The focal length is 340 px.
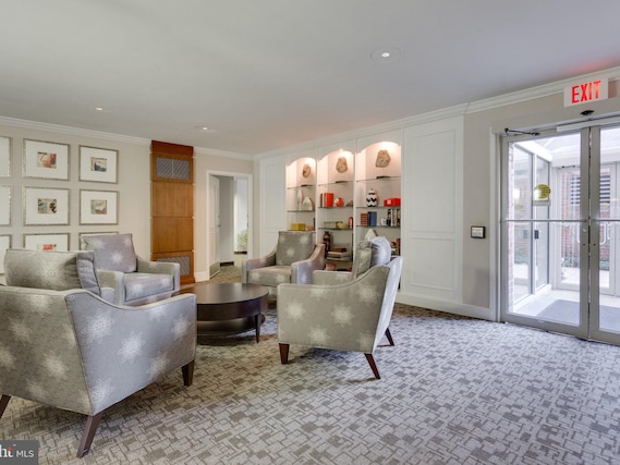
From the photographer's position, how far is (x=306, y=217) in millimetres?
6711

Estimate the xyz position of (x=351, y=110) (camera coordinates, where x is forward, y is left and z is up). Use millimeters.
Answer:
(4517, -546, 1608)

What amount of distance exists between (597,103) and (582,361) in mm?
2421

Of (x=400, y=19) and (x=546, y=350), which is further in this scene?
(x=546, y=350)

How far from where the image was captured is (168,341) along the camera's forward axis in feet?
7.16

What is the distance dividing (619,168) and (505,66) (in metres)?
1.50

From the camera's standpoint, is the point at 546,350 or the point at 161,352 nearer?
the point at 161,352

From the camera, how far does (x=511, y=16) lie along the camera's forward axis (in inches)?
96.4

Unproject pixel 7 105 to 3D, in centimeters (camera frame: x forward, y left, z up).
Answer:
(429, 377, 159)

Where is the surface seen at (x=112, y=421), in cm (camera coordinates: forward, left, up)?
(206, 118, -114)

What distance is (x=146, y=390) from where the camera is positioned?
2.45m

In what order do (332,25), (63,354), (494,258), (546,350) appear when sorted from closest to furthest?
(63,354), (332,25), (546,350), (494,258)

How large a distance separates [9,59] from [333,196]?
14.9 ft

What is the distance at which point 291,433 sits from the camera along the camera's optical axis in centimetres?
195

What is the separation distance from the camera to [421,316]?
433 centimetres

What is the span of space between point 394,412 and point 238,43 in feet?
9.79

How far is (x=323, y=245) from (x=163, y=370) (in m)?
3.28

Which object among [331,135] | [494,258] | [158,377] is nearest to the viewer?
[158,377]

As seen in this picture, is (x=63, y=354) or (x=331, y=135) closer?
(x=63, y=354)

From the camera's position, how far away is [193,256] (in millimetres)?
6773

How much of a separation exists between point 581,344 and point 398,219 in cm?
263

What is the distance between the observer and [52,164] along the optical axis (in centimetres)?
525

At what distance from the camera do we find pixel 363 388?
247 centimetres
